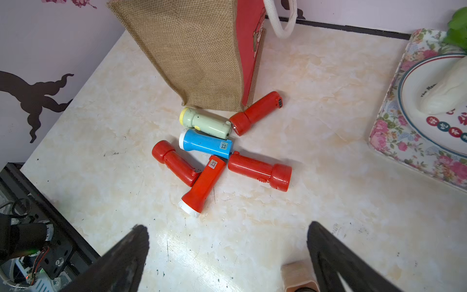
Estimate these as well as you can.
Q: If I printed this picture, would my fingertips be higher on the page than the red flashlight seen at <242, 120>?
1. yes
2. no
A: 2
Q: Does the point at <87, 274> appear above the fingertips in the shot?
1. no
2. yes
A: 1
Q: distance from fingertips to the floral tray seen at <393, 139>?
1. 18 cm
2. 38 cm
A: 2
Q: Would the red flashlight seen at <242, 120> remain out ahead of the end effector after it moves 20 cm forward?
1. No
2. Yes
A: 2
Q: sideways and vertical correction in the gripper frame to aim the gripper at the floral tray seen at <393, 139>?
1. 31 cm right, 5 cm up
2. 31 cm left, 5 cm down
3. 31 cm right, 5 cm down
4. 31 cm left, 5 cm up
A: 3
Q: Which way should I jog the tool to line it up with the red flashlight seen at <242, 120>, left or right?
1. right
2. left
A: 1
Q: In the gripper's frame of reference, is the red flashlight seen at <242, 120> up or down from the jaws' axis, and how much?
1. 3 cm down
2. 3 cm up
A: 1
